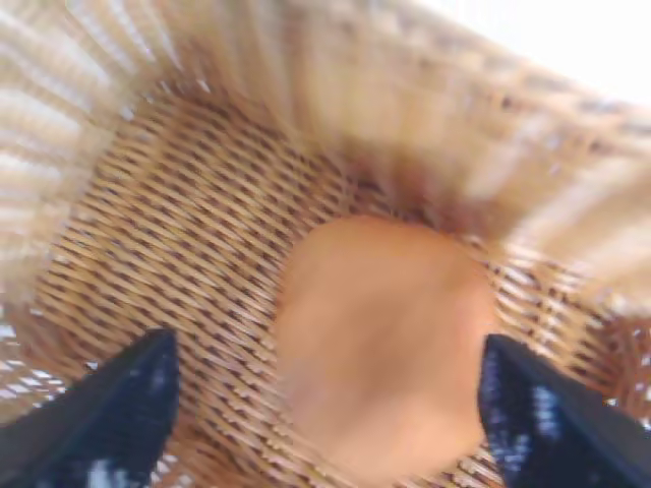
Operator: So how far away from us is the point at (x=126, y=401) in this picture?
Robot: 98 mm.
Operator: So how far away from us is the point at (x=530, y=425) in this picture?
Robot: 102 mm.
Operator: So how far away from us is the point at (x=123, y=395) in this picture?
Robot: 97 mm.
